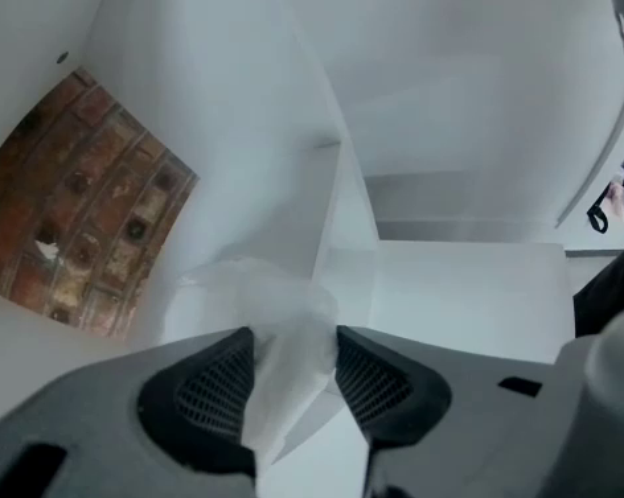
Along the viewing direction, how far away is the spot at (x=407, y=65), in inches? 12 inches.
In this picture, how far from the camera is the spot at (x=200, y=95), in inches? 6 inches.
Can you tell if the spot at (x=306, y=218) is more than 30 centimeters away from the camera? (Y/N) N.
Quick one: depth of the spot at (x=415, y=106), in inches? 16 inches.
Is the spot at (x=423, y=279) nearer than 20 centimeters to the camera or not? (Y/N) N.
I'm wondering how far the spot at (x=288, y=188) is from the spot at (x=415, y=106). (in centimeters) 47 centimeters.
